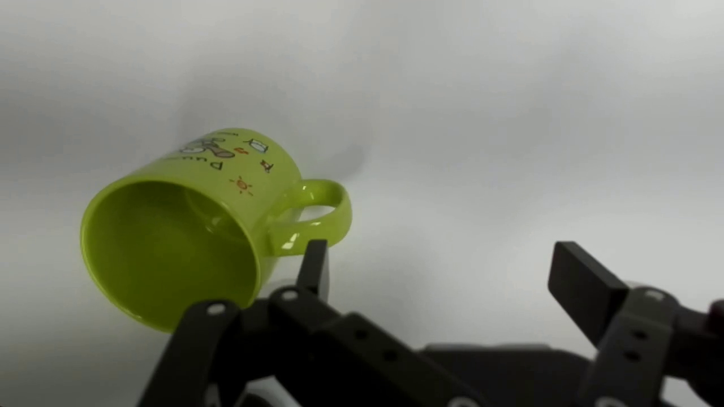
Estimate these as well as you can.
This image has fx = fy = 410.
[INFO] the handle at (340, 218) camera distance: 209 millimetres
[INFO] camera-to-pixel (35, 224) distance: 301 millimetres
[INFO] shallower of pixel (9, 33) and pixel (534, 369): pixel (534, 369)
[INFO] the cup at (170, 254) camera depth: 249 millimetres
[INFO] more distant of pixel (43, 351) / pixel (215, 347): pixel (43, 351)
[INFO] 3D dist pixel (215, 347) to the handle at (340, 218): 120 millimetres
